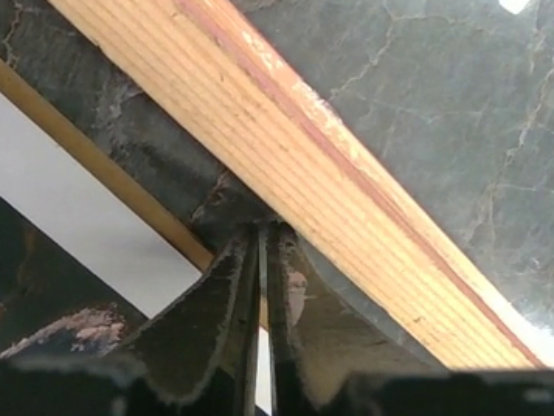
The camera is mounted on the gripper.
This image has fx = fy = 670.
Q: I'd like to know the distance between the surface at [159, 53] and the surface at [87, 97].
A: 1.9cm.
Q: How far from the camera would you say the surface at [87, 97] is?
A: 12.9cm.
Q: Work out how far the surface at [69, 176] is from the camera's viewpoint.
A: 13.3cm.
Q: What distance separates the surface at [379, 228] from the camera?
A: 14.5cm.
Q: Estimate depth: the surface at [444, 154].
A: 15.4cm.
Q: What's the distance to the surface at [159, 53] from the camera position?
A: 12.0cm.
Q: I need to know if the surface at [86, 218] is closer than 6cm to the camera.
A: No.
